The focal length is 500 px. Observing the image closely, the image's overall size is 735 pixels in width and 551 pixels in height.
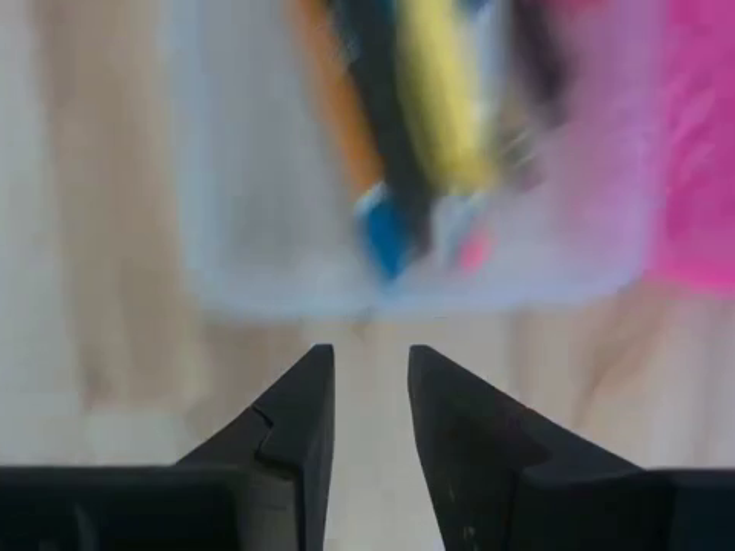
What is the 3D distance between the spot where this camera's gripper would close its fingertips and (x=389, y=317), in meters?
0.071

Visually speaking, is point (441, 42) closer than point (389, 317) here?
Yes

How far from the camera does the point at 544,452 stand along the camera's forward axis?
63 millimetres

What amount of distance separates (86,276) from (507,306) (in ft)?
0.493

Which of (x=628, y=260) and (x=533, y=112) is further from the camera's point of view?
(x=533, y=112)

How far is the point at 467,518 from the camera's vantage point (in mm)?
75

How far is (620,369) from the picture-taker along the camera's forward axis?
0.192m

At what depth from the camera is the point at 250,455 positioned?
0.059m

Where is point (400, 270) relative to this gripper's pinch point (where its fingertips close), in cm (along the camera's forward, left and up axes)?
(5.9, -1.0, 2.1)

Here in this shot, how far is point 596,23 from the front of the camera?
0.534 feet

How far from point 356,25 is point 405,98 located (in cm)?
2.7

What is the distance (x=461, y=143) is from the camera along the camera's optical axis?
14.9 cm

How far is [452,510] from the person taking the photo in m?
0.081

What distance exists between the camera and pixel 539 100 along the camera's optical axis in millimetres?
169

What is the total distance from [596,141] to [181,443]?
17.5 cm

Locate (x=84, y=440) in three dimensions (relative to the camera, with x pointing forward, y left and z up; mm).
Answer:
(171, 103, -60)

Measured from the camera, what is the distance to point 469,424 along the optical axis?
0.073 m

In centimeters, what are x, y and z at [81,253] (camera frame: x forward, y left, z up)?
(16.5, 10.0, 0.8)

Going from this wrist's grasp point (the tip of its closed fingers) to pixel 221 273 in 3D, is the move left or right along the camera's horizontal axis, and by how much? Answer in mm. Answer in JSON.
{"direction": "left", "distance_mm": 53}

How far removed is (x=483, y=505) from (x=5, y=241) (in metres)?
0.175

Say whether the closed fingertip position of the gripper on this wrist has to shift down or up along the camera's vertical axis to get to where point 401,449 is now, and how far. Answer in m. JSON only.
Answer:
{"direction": "down", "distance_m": 0.044}

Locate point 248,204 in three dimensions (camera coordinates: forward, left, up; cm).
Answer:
(17.0, 4.1, 2.5)

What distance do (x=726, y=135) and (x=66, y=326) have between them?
0.238m

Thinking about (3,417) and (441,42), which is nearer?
(441,42)

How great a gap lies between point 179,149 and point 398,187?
0.076 m
